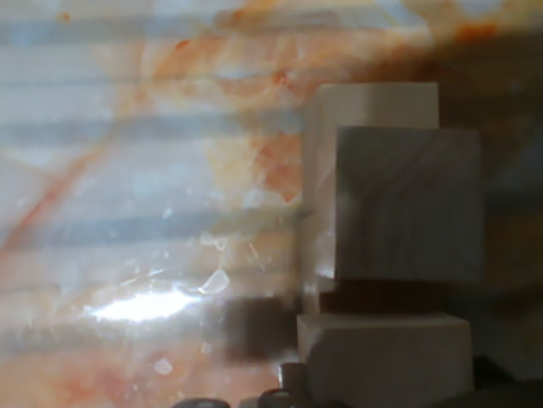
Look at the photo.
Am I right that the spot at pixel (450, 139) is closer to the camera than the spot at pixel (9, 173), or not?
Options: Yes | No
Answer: Yes
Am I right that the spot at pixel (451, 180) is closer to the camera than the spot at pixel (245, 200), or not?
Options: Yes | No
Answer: Yes
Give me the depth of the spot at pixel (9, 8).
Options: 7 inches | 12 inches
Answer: 12 inches
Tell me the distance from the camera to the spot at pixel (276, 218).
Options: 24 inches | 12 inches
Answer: 12 inches
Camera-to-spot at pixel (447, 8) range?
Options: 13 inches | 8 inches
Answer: 13 inches
